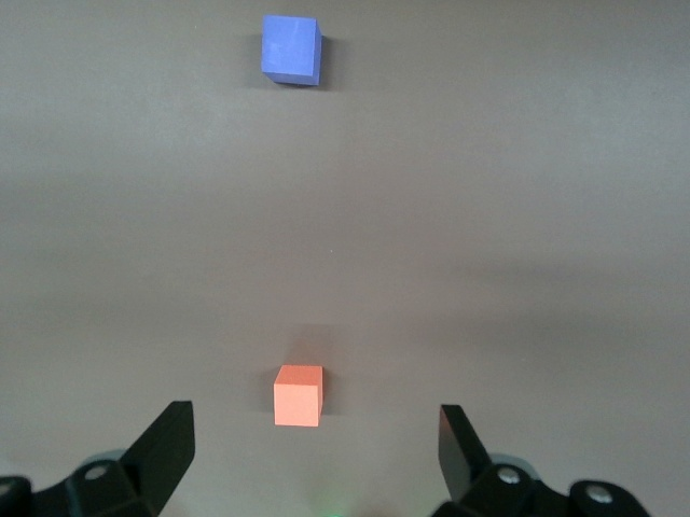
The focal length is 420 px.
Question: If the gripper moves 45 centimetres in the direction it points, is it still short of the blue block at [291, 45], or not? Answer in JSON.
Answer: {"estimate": false}

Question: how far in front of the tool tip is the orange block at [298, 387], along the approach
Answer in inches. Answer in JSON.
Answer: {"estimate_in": 15}

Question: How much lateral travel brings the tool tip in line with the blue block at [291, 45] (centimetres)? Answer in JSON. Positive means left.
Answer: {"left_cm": 5}

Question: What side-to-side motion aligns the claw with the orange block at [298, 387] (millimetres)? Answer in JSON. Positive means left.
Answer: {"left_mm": 54}

